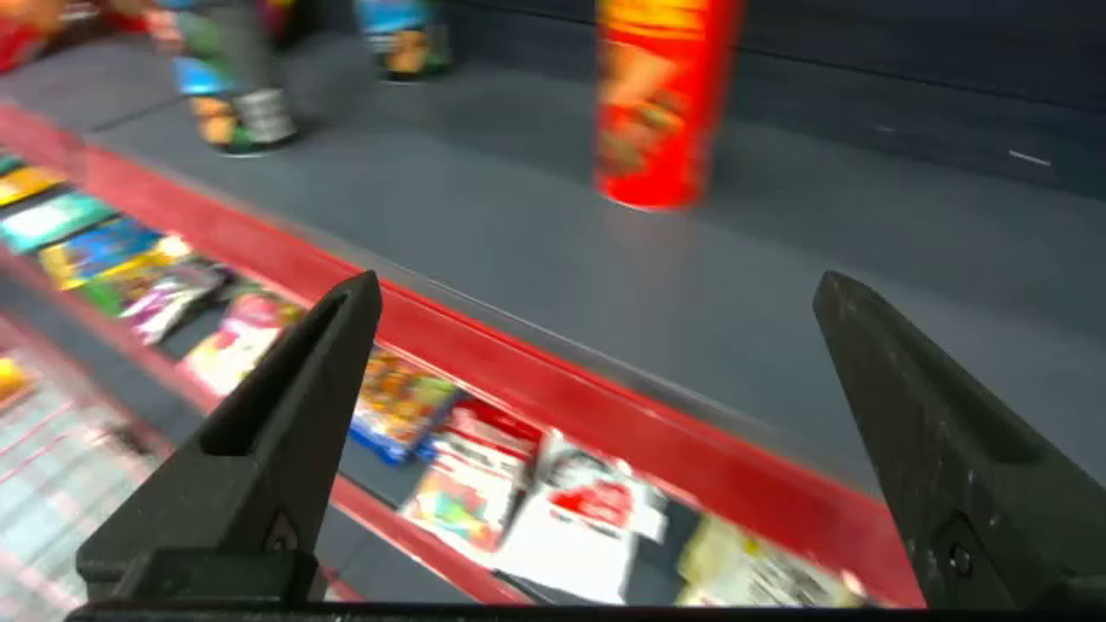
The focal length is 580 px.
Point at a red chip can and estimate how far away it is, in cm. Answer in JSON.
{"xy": [666, 37], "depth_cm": 29.8}
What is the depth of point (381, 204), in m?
0.380
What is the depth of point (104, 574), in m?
0.067
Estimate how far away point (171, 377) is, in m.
0.850
